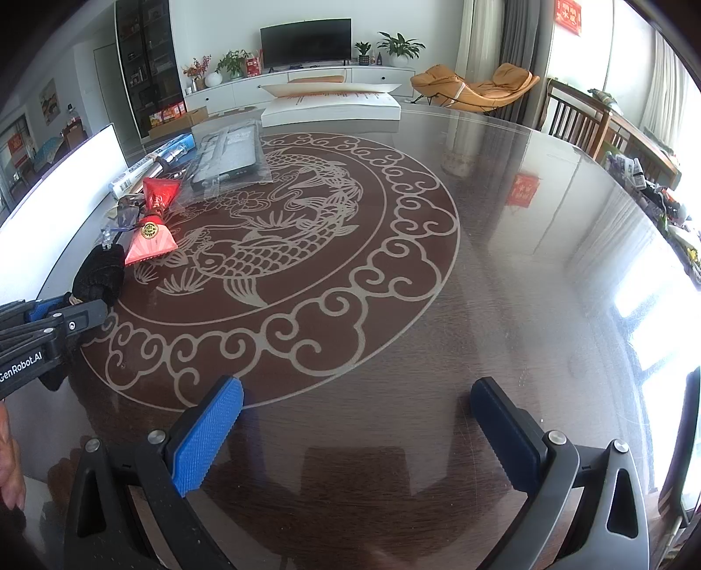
Of the point at (253, 418) and the point at (493, 315), nearest the camera position is the point at (253, 418).
Of the point at (254, 504) and the point at (578, 355), nearest the camera position is the point at (254, 504).
Of the point at (138, 415) and the point at (148, 184), nearest the camera position is the point at (138, 415).
In this image, the depth of the point at (157, 158) is roughly 24.5 cm.
